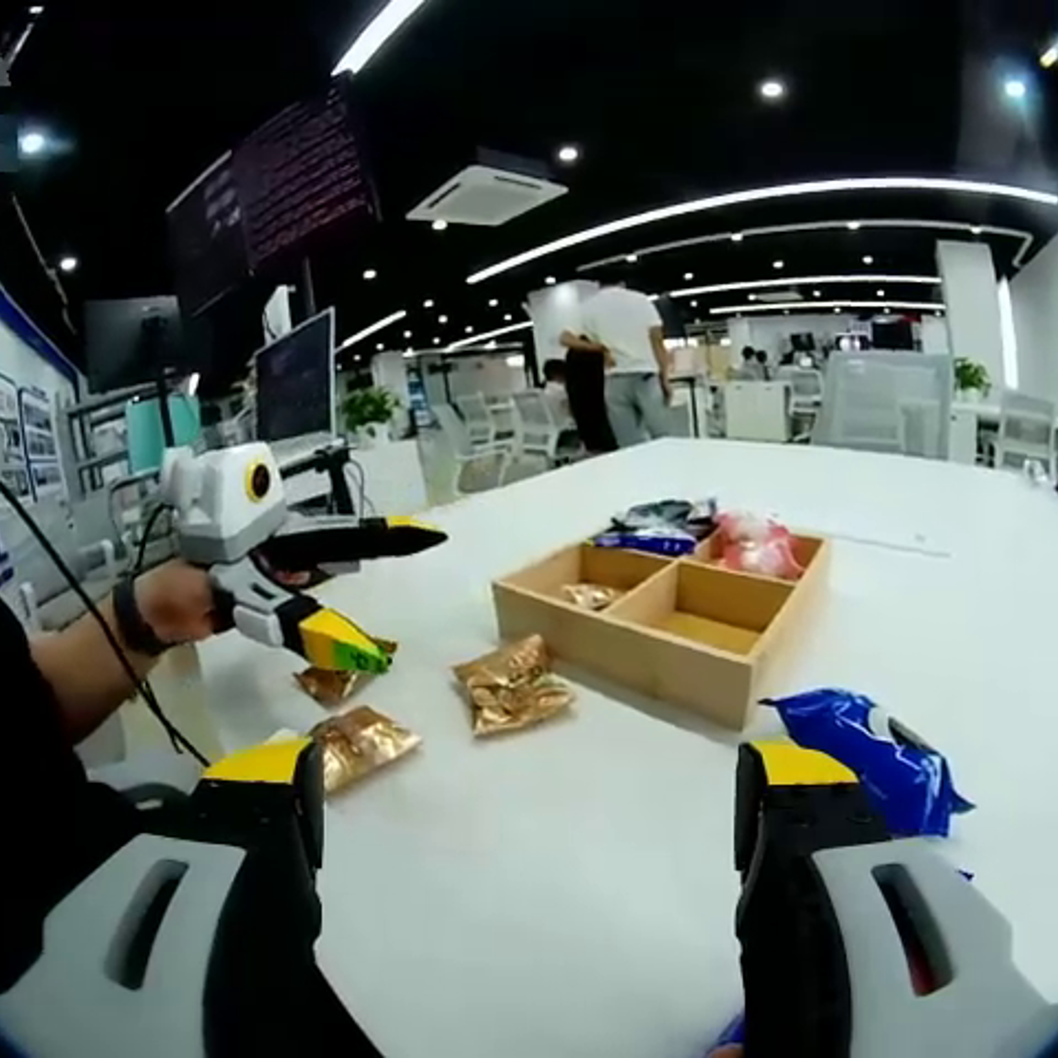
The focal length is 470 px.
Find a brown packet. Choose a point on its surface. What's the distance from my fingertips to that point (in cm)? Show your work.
Where the fingertips would meet: pixel (569, 726), depth ≈ 12.8 cm
Brown packet: pixel (512, 688), depth ≈ 27.8 cm
Forward = object depth − fingertip depth = 27.8 − 12.8 = 15.0 cm
Right of the fingertips ≈ -2.3 cm
Down from the fingertips ≈ 3.9 cm
Total distance = √(forward² + right² + down²) = √(15.0² + (-2.3)² + 3.9²) = 15.7 cm
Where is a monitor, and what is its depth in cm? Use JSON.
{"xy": [296, 395], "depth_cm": 78.5}
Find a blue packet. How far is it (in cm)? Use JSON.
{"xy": [889, 776], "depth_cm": 12.9}
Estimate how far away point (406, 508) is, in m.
2.160
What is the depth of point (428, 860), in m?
0.172
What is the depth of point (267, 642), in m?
0.225
